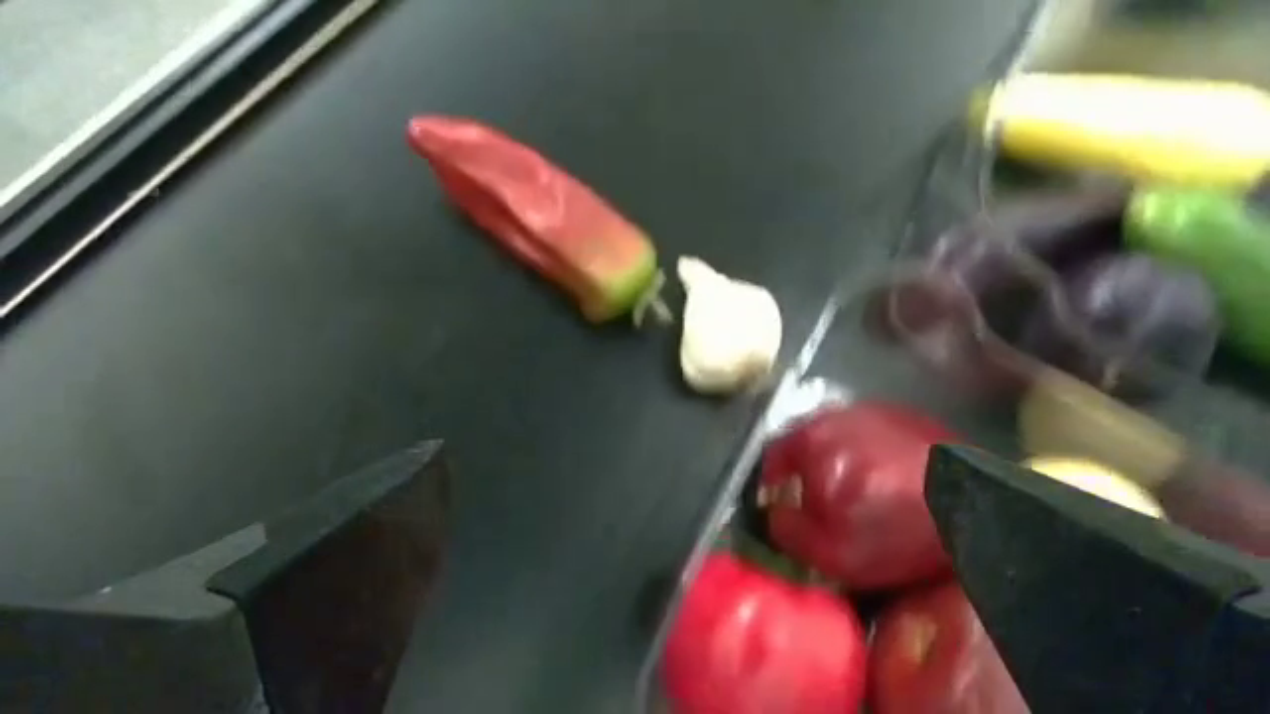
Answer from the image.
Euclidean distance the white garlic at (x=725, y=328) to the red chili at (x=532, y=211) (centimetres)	9
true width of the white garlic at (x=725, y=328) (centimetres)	4
